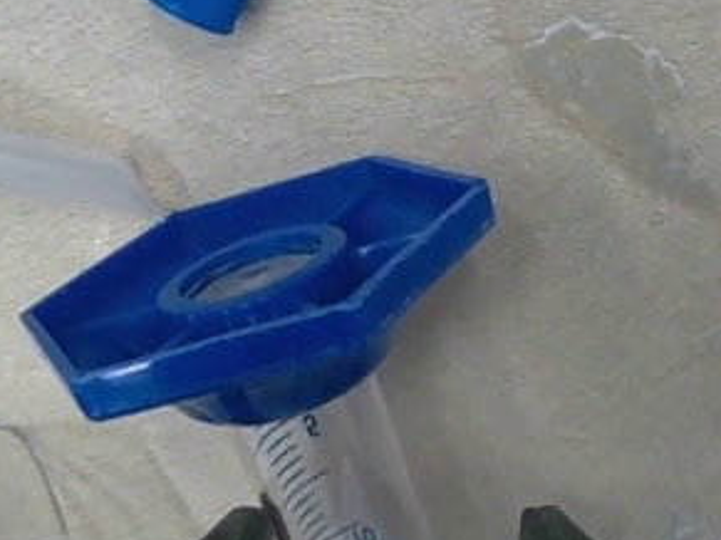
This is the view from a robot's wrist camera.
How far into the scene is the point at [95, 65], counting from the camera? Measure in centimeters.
Close to 15.0 cm.
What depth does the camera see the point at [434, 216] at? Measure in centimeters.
The point at [434, 216] sits about 12.4 cm away.
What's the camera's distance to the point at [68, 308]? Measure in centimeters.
12.7 cm from the camera.
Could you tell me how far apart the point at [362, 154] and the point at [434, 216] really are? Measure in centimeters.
Approximately 2.9 cm.
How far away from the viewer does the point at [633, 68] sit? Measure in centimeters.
About 14.5 cm from the camera.
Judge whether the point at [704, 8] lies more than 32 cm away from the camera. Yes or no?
no
